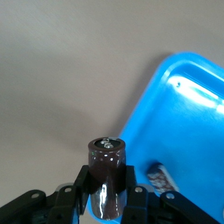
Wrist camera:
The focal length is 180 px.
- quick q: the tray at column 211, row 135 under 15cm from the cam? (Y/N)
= N
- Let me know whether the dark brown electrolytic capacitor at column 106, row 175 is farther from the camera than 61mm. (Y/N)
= Y
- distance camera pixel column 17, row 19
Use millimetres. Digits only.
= 245
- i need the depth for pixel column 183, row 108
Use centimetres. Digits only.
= 24.8
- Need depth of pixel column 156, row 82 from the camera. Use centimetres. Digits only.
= 21.6
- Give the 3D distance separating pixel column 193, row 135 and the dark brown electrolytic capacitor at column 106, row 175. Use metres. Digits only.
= 0.168
